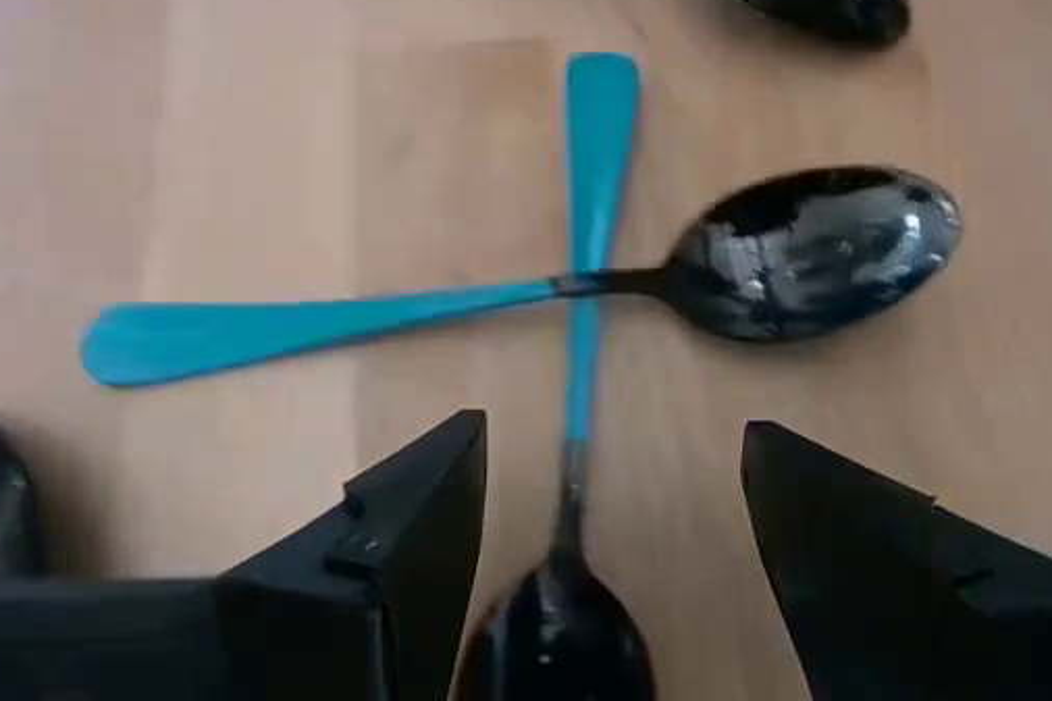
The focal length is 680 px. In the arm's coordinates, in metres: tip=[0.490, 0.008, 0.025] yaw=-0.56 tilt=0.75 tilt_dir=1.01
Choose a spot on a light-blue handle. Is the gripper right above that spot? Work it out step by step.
Light-blue handle: at (156, 344)
Going straight down, the gripper lands at: (623, 478)
Gap right in the image ≈ -0.096 m
Gap up in the image ≈ 0.026 m
Image right, in the arm's axes = (cos(yaw), sin(yaw)) = (cos(-0.56), sin(-0.56)) = (0.847, -0.531)
Image up, in the arm's axes = (-sin(yaw), cos(yaw)) = (0.531, 0.847)
Move = gap right * image right + gap up * image up = -0.096 * (0.847, -0.531) + 0.026 * (0.531, 0.847) = (-0.068, 0.073) m
Goal = tip + move = (0.490, 0.008) + (-0.068, 0.073) = (0.422, 0.081) m
Length of the move = sqrt((-0.068)^2 + 0.073^2) = 0.100 m
Lined up (within 0.02 m)? 0.100 >= 0.02, so no
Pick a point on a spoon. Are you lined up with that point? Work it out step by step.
Spoon: at (807, 252)
Going straight down, the gripper lands at: (623, 478)
Gap right in the image ≈ 0.033 m
Gap up in the image ≈ 0.036 m
Image right, in the arm's axes = (cos(yaw), sin(yaw)) = (cos(-0.56), sin(-0.56)) = (0.847, -0.531)
Image up, in the arm's axes = (-sin(yaw), cos(yaw)) = (0.531, 0.847)
Move = gap right * image right + gap up * image up = 0.033 * (0.847, -0.531) + 0.036 * (0.531, 0.847) = (0.047, 0.013) m
Goal = tip + move = (0.490, 0.008) + (0.047, 0.013) = (0.537, 0.021) m
Length of the move = sqrt(0.047^2 + 0.013^2) = 0.049 m
Lined up (within 0.02 m)? 0.049 >= 0.02, so no
